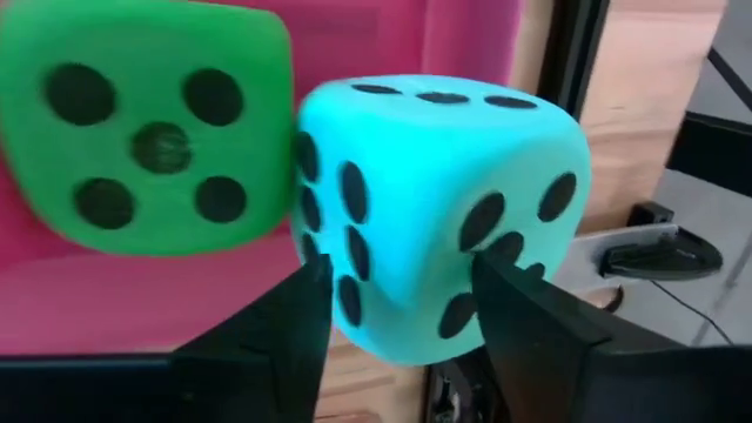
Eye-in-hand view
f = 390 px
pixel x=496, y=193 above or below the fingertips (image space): above
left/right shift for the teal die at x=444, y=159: 6 millimetres right
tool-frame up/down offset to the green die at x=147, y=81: 52 millimetres up
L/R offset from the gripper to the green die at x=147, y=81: 75 millimetres left
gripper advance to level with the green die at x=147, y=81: 17 millimetres
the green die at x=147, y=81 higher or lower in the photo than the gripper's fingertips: higher
